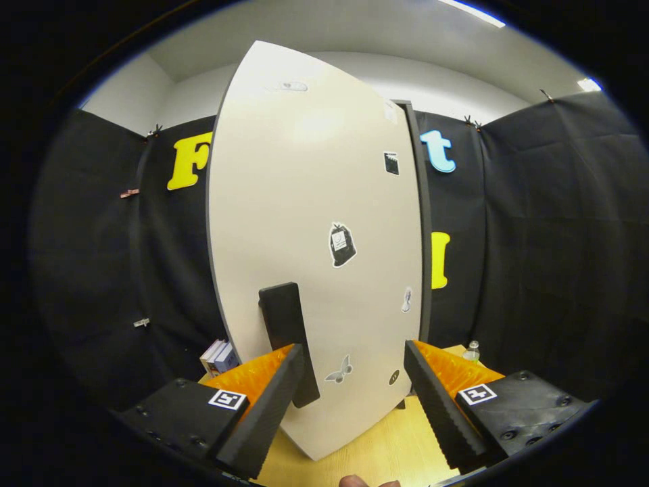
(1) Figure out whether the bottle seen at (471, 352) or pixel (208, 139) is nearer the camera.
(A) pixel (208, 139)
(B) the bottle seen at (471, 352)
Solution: B
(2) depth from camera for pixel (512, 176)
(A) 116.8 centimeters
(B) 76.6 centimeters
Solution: B
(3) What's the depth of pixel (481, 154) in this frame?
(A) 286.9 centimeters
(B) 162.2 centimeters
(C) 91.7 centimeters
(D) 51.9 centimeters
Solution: C
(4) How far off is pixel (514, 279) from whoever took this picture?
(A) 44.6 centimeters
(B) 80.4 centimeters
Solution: B
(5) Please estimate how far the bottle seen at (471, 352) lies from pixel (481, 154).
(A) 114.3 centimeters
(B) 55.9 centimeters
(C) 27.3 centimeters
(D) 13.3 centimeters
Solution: A
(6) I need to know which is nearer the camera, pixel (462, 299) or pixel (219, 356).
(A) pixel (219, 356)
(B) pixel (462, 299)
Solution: A
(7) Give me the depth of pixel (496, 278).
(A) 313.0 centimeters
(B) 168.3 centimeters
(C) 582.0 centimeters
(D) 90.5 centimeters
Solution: D
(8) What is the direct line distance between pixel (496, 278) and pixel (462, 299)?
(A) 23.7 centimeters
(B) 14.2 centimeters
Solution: A
